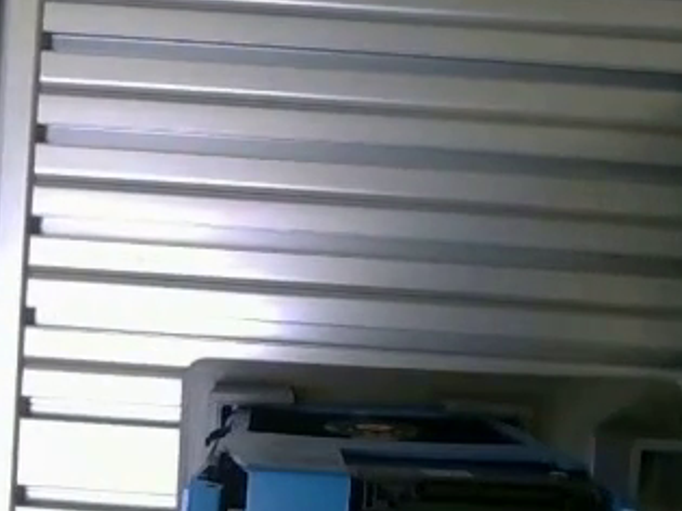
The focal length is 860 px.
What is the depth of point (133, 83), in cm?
37.1
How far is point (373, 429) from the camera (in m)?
0.308
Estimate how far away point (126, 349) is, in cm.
37.6
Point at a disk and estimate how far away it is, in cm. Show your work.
Position in the image: (436, 503)
Endpoints: (194, 477), (599, 484)
Size in the image = sqrt((599 - 194)**2 + (484 - 477)**2) = 405 px
Physical size ~ 10.8 cm
Distance from the camera = focal length * physical size / size in the image = 860 * 10.8 / 405 = 22.9 cm
